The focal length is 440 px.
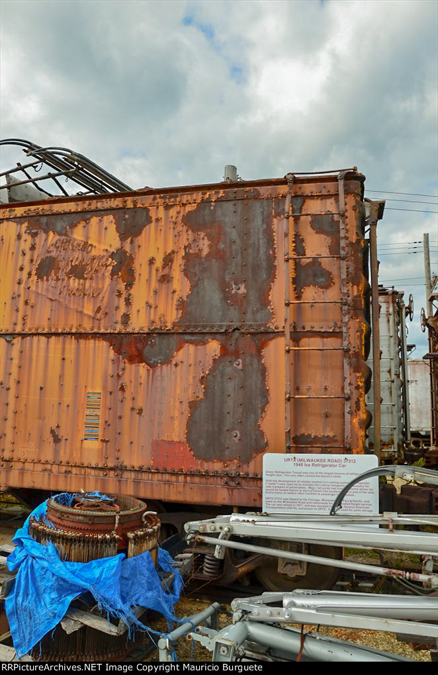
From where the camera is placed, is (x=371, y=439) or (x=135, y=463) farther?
(x=371, y=439)

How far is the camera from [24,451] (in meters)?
5.43

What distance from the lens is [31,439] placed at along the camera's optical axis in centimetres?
542

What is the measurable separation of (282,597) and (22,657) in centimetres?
202

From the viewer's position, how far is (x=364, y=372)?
453 cm

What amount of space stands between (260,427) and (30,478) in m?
2.89

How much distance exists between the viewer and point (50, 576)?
3400 millimetres

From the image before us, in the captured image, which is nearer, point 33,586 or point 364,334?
point 33,586

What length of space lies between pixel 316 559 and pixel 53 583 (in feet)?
6.60

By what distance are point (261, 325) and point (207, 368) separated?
2.49 feet

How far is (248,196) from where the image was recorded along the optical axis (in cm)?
512

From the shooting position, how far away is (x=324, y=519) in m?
3.07

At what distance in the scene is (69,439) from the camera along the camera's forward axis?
5254 millimetres

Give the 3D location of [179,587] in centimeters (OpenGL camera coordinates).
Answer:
(-36, -228, -403)

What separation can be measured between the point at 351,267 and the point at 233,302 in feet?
4.35

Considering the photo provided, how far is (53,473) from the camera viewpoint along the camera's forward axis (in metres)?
5.25

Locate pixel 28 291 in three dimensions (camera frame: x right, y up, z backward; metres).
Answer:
(-2.48, 0.60, -5.74)

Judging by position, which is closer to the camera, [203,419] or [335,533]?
[335,533]

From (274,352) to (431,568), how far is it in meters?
2.51

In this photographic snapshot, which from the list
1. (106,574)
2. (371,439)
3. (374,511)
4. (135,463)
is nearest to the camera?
(106,574)

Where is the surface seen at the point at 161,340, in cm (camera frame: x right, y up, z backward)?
(-67, -3, -511)

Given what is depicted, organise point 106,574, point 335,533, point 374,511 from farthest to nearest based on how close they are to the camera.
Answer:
point 374,511, point 106,574, point 335,533

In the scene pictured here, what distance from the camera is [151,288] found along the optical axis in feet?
17.2
